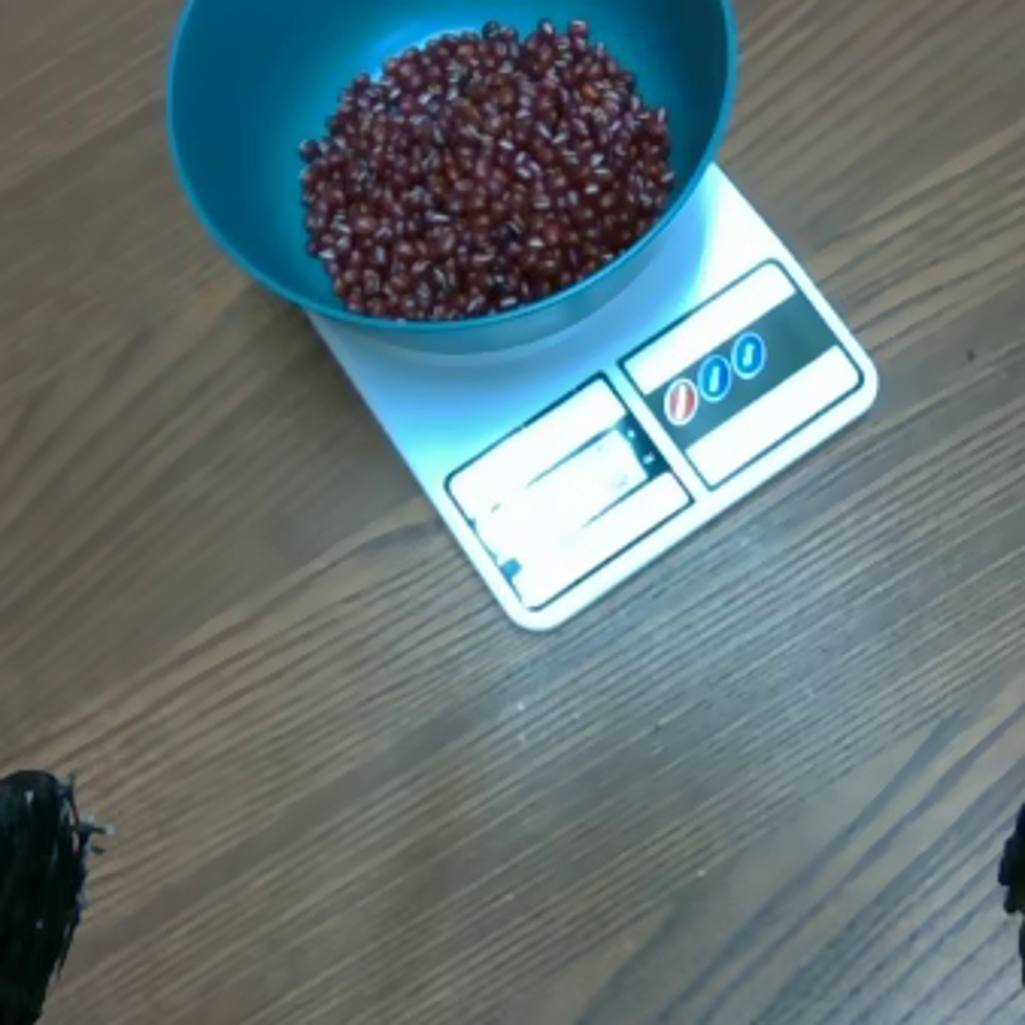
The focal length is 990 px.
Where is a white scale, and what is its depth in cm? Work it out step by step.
Pixel: (586, 438)
Opposite edges: (419, 483), (780, 244)
Size in the image = √((780 - 419)² + (483 - 244)²) = 433 px
Actual size ≈ 15.3 cm
Distance from the camera = focal length × actual size / size in the image = 990 × 15.3 / 433 = 35.0 cm
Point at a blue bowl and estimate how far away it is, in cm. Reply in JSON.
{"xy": [316, 4], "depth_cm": 33.4}
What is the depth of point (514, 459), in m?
0.342
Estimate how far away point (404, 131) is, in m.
0.342
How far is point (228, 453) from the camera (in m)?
0.374
